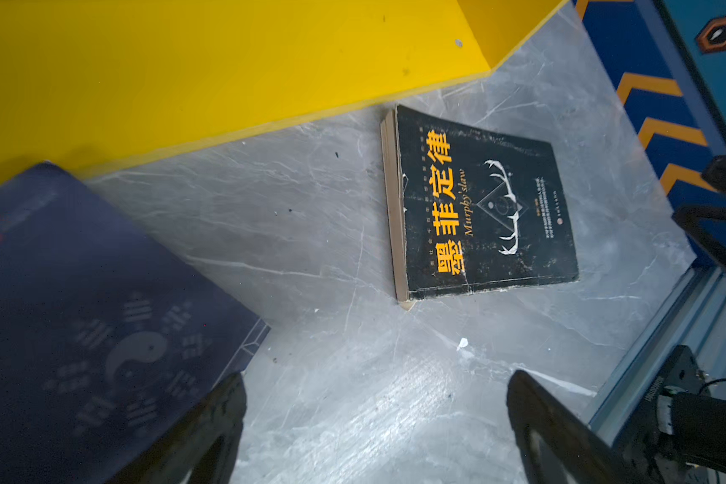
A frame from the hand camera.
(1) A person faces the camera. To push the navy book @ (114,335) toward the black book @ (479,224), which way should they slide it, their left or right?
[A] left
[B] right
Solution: A
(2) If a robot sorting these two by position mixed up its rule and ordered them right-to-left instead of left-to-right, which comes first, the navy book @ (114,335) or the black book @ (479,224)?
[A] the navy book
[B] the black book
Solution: B
